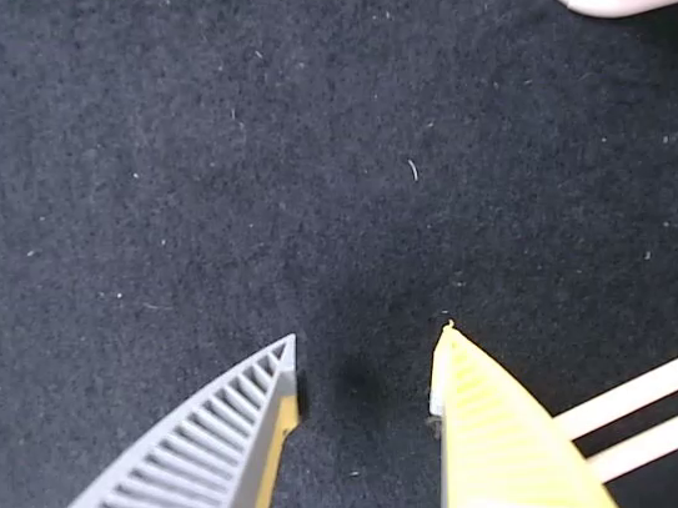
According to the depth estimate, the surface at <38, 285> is 147 mm from the camera.
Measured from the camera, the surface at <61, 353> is 146 mm away.
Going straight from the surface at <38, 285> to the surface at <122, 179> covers 35 mm.
